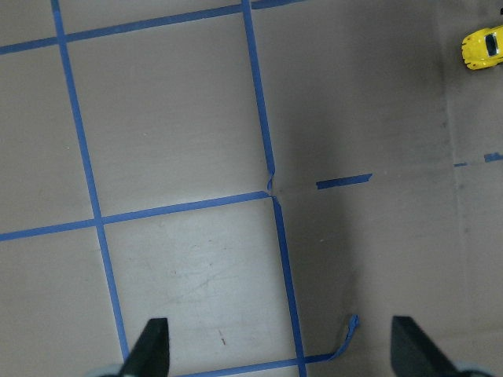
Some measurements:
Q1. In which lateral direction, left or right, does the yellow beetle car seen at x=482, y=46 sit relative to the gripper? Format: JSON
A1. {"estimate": "right"}

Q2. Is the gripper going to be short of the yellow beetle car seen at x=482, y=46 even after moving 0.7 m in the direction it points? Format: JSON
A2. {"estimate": false}

